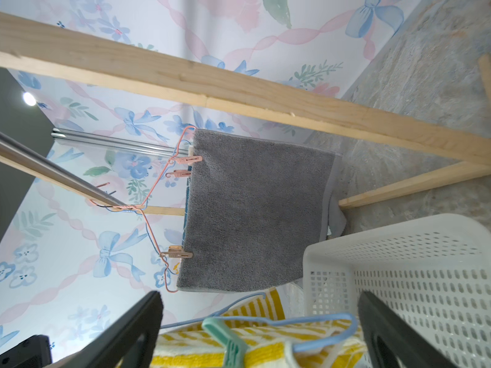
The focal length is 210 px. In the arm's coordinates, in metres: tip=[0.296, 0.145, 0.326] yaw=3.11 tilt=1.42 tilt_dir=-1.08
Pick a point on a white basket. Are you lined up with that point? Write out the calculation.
White basket: pixel (432, 263)
Going straight down, the gripper lands at: (264, 301)
Gap right in the picture ≈ -0.134 m (as if seen from straight overhead; perspective puts the point's pixel right of the landing spot)
Gap up in the picture ≈ 0.065 m
Picture right, in the arm's axes = (cos(yaw), sin(yaw)) = (cos(3.11), sin(3.11)) = (-1.000, 0.032)
Picture up, in the arm's axes = (-sin(yaw), cos(yaw)) = (-0.032, -1.000)
Move = gap right × picture right + gap up × picture up = -0.134 × (-1.000, 0.032) + 0.065 × (-0.032, -1.000) = (0.132, -0.069) m
Goal = tip + move = (0.296, 0.145) + (0.132, -0.069) = (0.428, 0.076) m
Length of the move = √(0.132² + (-0.069)²) = 0.149 m
Lined up (within 0.02 m)? 0.149 ≥ 0.02, so no
